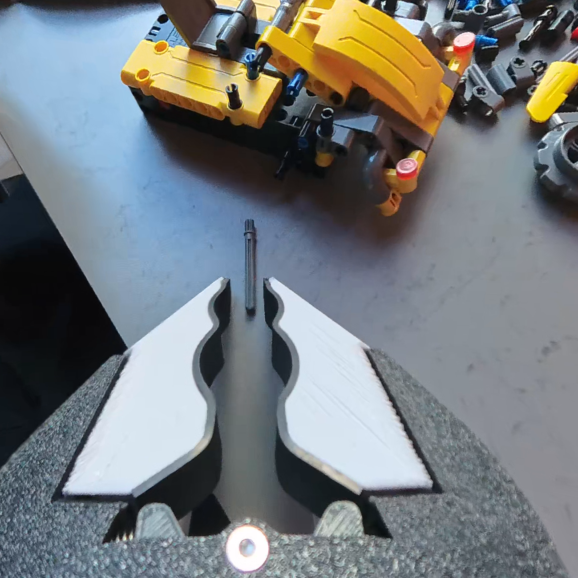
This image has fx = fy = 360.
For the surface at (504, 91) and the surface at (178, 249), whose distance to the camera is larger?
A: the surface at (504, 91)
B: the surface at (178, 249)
A
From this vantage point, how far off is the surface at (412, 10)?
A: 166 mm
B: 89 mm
A
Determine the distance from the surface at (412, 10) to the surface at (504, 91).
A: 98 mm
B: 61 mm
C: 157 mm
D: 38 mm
B
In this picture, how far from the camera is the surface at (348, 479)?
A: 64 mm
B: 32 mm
A
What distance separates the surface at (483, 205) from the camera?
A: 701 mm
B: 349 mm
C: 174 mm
C
